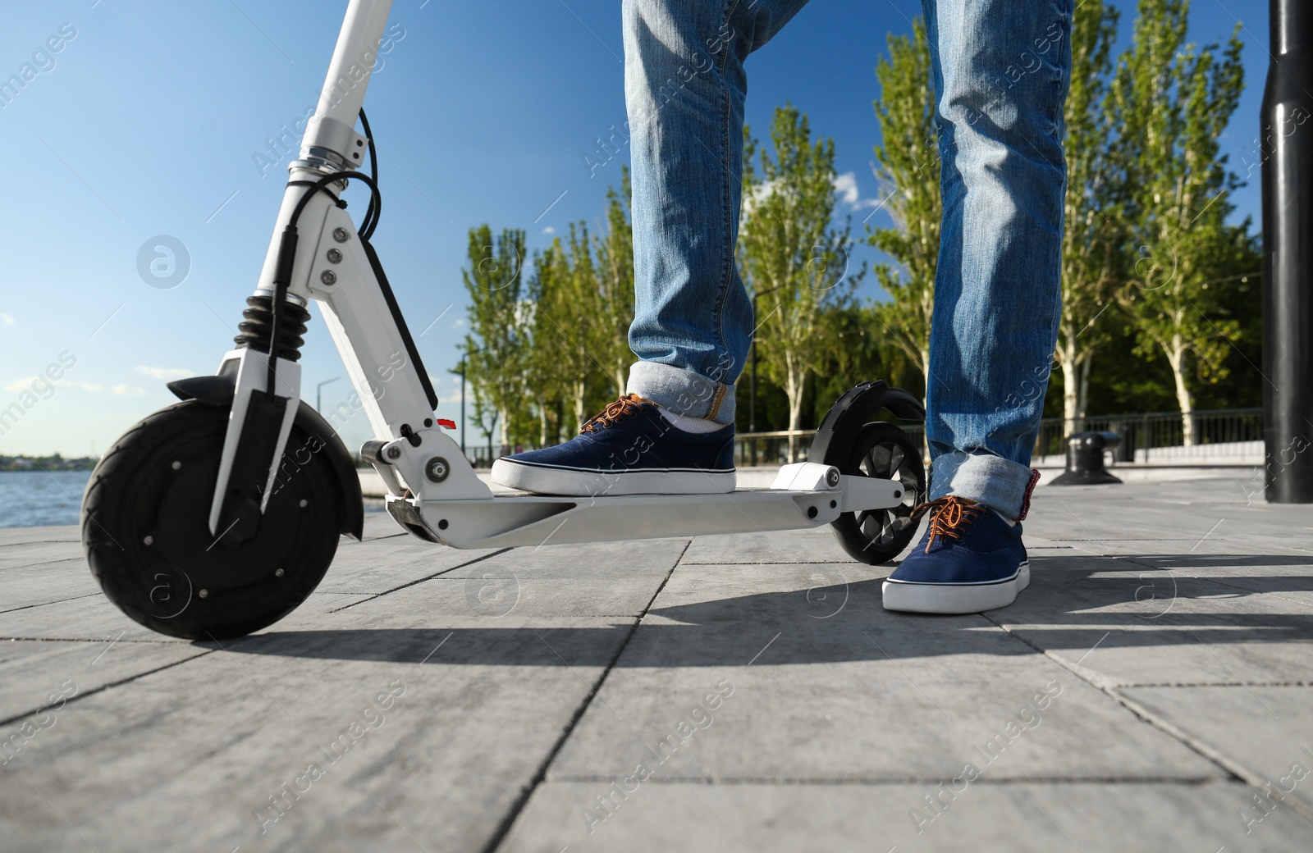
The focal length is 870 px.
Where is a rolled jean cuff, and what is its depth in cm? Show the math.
Position in the image: (682, 391)
Opposite edges: (629, 373), (733, 408)
Size in pixels = sqrt((733 - 629)^2 + (408 - 373)^2) = 110 px
Actual size ≈ 13.2 cm
Distance from the camera = focal length * actual size / size in pixels = 870 * 13.2 / 110 = 104.4 cm
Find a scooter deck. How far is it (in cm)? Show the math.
Position in the image: (632, 512)
Opposite edges: (404, 524), (899, 500)
Size in pixels = sqrt((899 - 404)^2 + (524 - 500)^2) = 496 px
Actual size ≈ 53.3 cm
Distance from the camera = focal length * actual size / size in pixels = 870 * 53.3 / 496 = 93.5 cm
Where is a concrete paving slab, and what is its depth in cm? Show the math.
Position in the image: (851, 692)
Opposite edges: (610, 676), (1219, 771)
Size in pixels = sqrt((1219 - 610)^2 + (771 - 676)^2) = 616 px
Actual size ≈ 44.9 cm
Distance from the camera = focal length * actual size / size in pixels = 870 * 44.9 / 616 = 63.4 cm
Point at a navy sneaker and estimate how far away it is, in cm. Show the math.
Position in the image: (627, 457)
Opposite edges: (492, 467), (732, 452)
Size in pixels = sqrt((732 - 492)^2 + (467 - 452)^2) = 240 px
Actual size ≈ 27.2 cm
Distance from the camera = focal length * actual size / size in pixels = 870 * 27.2 / 240 = 98.6 cm
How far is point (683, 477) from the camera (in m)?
1.00
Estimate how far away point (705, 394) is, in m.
1.05
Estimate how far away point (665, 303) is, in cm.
106.8
